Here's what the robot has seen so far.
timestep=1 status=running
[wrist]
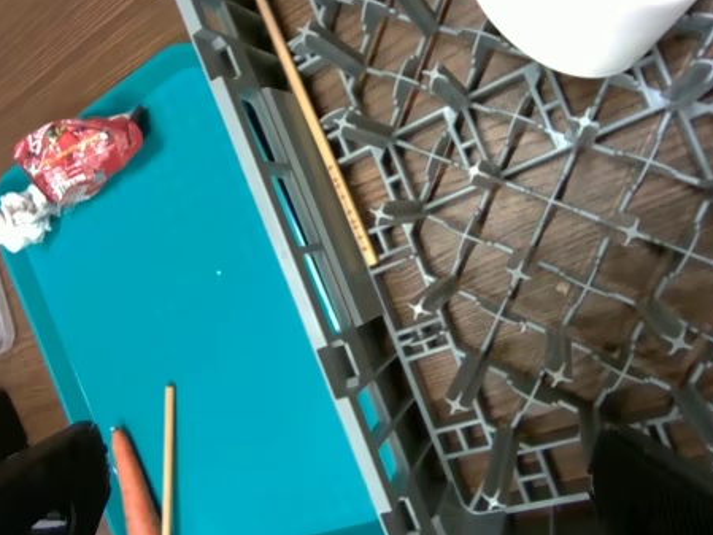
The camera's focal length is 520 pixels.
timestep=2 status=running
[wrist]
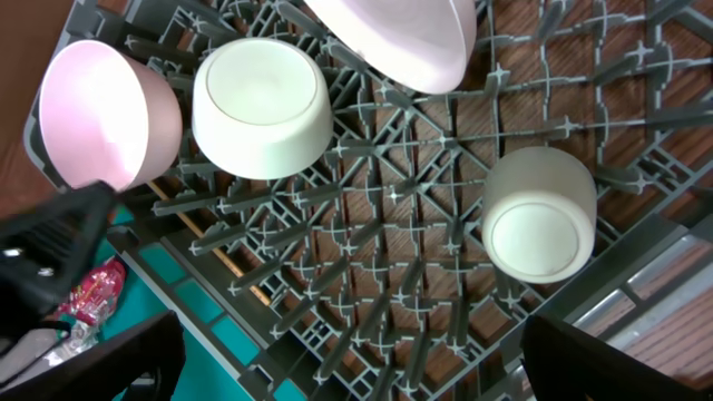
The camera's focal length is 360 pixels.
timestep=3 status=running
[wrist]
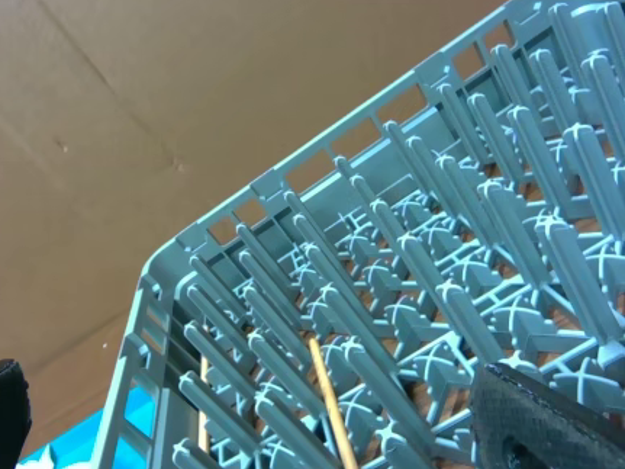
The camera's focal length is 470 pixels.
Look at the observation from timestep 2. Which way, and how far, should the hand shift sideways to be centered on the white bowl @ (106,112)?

left: 20.0 centimeters

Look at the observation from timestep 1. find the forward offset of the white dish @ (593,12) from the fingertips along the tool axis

around 17.0 centimeters

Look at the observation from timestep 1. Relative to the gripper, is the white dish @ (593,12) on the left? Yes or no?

no

